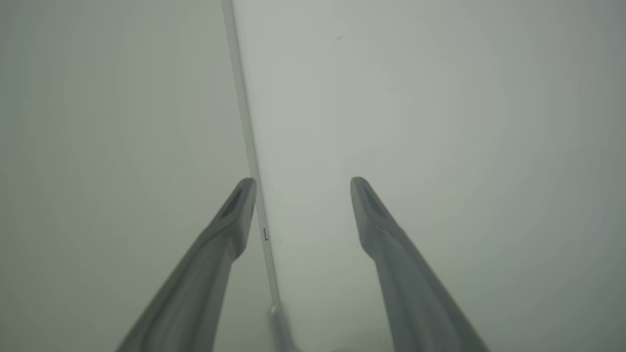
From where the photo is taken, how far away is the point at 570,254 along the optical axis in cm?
37.1

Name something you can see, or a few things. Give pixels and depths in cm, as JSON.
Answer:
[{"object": "corner strip", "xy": [244, 122], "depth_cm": 63.5}]

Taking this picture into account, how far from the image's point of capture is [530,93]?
37.3 centimetres

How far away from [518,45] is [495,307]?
0.471 m

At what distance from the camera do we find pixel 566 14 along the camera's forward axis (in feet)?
1.101

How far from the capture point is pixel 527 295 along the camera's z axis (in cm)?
40.9

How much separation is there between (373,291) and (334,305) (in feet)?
0.414

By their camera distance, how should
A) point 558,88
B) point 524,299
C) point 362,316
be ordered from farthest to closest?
point 362,316
point 524,299
point 558,88

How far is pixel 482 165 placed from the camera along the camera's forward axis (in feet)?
1.371

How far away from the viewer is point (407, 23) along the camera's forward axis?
0.444m

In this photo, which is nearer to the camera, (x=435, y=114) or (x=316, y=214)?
(x=435, y=114)

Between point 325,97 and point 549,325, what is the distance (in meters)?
0.612

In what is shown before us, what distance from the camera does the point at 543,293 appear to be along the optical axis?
396mm

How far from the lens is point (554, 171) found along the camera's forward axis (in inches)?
14.56

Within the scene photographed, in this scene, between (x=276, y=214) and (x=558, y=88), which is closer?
(x=558, y=88)

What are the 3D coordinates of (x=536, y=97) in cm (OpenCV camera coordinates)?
(36.6, -11.6, 37.0)

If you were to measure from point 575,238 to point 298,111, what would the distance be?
22.47 inches

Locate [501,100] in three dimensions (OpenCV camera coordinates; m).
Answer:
(0.323, -0.116, 0.393)
